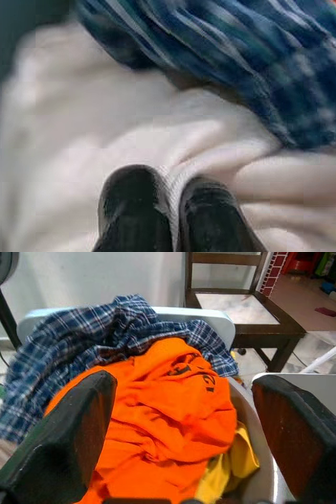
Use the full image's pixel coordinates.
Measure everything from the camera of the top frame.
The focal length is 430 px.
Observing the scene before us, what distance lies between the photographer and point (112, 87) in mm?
182

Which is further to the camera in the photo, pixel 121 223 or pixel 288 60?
pixel 288 60

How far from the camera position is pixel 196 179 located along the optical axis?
110 millimetres

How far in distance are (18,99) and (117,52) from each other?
63 millimetres

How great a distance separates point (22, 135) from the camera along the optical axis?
7.71 inches

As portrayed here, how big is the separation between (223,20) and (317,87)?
3.5 cm

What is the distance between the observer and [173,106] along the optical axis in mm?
152

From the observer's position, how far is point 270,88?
0.134 metres

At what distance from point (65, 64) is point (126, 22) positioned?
0.064m

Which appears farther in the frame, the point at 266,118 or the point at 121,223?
the point at 266,118

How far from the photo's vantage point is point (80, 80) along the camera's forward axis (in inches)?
7.78

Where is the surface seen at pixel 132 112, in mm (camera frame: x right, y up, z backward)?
(-14, 5, -163)

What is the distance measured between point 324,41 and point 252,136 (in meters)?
0.034

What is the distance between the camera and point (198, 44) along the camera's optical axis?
0.456ft

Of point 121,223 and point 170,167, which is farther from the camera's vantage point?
point 170,167

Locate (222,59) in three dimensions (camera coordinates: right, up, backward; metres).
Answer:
(0.017, 0.021, -0.138)

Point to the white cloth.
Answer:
(273, 198)

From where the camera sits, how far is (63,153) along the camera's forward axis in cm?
16.1
